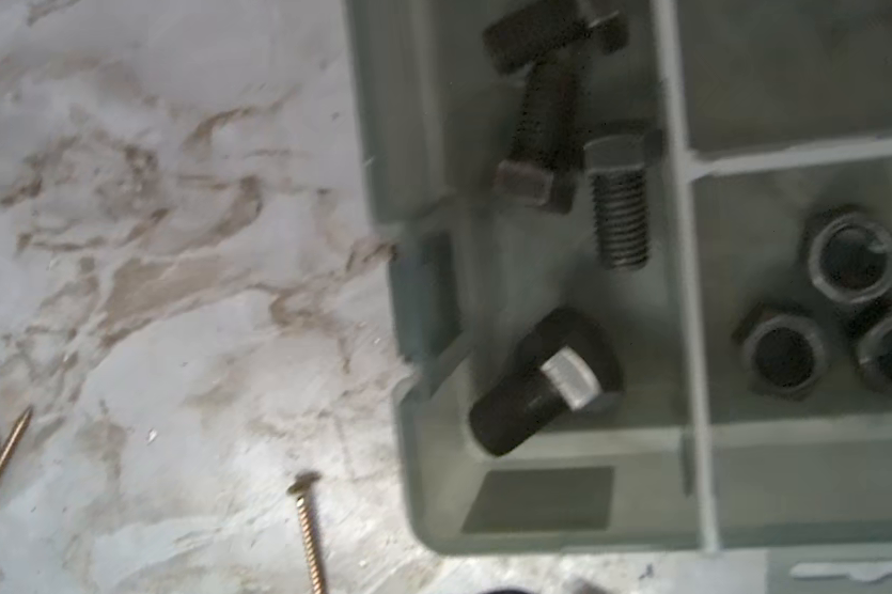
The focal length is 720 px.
- Please say which way the silver nut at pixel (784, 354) must be moved horizontally for it to be centred in this photo.
- left
- Is the silver nut wider than what fits between fingers that open to 0.9 centimeters? Return a boolean.
- true
